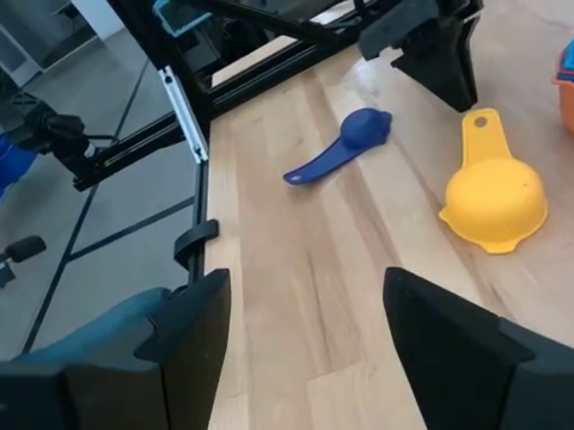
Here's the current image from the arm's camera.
How much distance separates the camera from the surface at (268, 209)? -> About 40.9 cm.
What is the distance between the camera and the surface at (447, 395)? -> 7.6 cm from the camera.
Is the surface at (501, 269) out past 20 cm from the camera? (yes/no) -> Yes.
The surface at (73, 270) and the surface at (501, 269): distance? -> My estimate is 232.0 cm.
What's the camera's distance to the surface at (73, 270)? -> About 212.5 cm from the camera.
Depth estimate for the surface at (97, 59), please. -> Looks like 508.5 cm.
